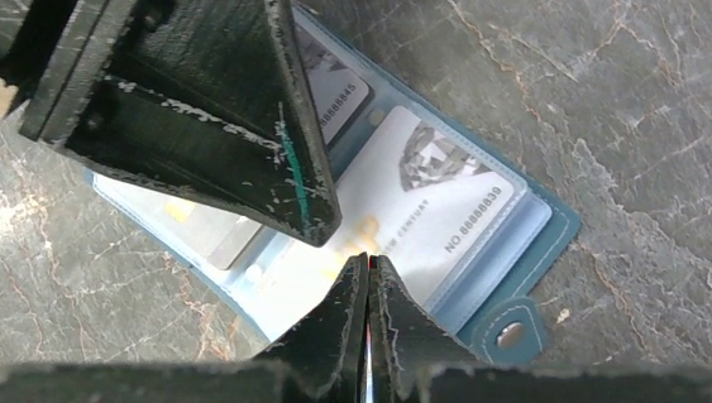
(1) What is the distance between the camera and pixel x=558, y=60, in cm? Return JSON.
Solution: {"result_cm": 18.7}
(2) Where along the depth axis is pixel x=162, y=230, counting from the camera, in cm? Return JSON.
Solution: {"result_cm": 19.9}
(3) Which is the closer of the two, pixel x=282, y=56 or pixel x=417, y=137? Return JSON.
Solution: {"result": "pixel x=282, y=56"}
